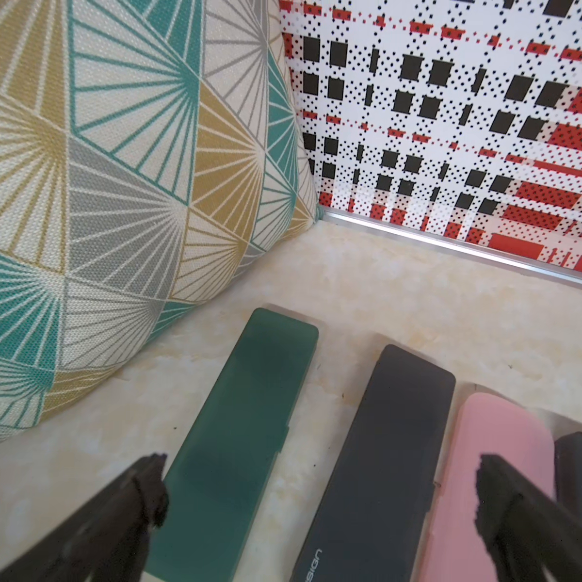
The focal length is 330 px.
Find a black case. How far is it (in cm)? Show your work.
Location: (365, 530)
Edges: (336, 461), (432, 499)
Apparent span = √((432 − 336)² + (499 − 461)²) = 103 px
Physical span ≈ 7.1 cm
Distance = focal length × physical span ÷ apparent span = 330 × 7.1 ÷ 103 = 22.7 cm
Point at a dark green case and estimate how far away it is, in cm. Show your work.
Location: (223, 463)
Edges: (188, 434), (272, 466)
Apparent span = √((272 − 188)² + (466 − 434)²) = 90 px
Physical span ≈ 6.8 cm
Distance = focal length × physical span ÷ apparent span = 330 × 6.8 ÷ 90 = 24.9 cm
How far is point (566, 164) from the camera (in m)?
0.36
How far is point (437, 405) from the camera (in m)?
0.27
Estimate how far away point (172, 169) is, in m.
0.21
